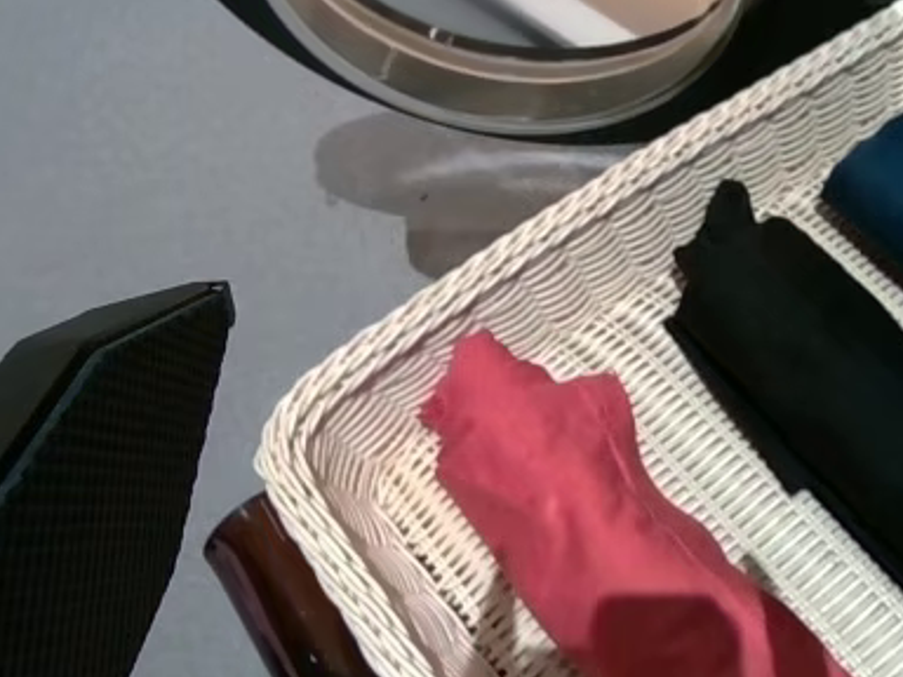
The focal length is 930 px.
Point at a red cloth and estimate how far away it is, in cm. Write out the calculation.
Pixel: (614, 572)
Edge pixels: (579, 672), (720, 551)
Span in the image = √((720 - 579)² + (672 - 551)²) = 186 px
Physical span ≈ 6.7 cm
Distance from the camera = focal length · physical span / span in the image = 930 · 6.7 / 186 = 33.5 cm
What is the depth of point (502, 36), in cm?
45.5
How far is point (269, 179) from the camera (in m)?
0.935
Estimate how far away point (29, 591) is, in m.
0.071
